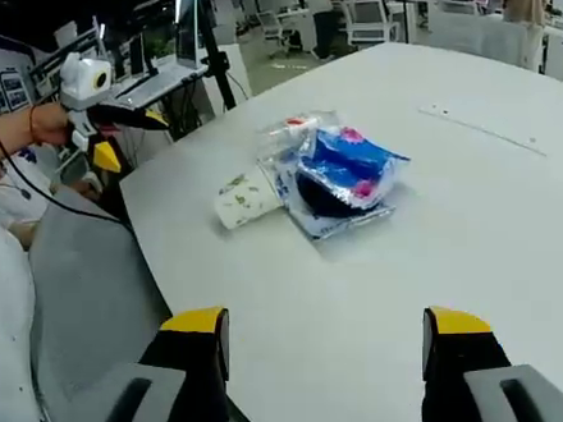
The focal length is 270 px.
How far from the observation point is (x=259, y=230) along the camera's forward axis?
1.192 feet

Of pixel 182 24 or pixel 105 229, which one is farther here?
pixel 182 24

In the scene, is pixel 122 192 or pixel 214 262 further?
pixel 122 192

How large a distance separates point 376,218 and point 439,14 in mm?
1120

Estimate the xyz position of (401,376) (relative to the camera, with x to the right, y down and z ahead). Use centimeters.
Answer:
(9.9, 15.1, 19.0)

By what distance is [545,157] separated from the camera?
0.291 m

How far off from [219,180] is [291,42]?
4.672 m

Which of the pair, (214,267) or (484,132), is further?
(484,132)

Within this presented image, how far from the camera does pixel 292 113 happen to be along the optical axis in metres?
0.600

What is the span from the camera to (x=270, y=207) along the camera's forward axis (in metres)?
0.355

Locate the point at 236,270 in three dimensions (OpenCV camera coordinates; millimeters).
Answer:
(-57, 74, 327)

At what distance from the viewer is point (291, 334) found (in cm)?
25.2

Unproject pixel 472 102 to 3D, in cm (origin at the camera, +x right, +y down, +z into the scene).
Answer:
(42.6, -24.1, 46.0)

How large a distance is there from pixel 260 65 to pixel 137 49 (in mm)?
3316

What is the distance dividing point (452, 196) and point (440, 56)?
0.753 m

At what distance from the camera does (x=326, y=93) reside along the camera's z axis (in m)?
0.638

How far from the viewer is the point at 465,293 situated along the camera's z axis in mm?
220

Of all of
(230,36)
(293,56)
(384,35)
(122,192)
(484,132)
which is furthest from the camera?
(293,56)

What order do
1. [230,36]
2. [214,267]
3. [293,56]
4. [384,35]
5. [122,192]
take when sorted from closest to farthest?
[214,267]
[122,192]
[384,35]
[230,36]
[293,56]

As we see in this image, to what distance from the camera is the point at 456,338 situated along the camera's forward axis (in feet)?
0.217

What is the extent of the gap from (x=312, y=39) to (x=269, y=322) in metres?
4.536

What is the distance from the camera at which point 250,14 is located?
4518 millimetres

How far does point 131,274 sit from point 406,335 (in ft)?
1.236
